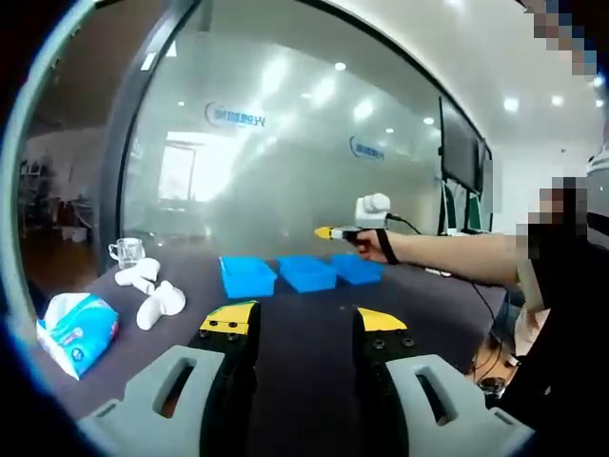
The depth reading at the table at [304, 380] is 19.6cm.
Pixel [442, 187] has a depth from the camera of 80.7cm.
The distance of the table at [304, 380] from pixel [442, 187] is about 96.6cm.
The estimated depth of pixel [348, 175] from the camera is 90.7cm.
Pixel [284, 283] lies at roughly 54.7cm from the camera.
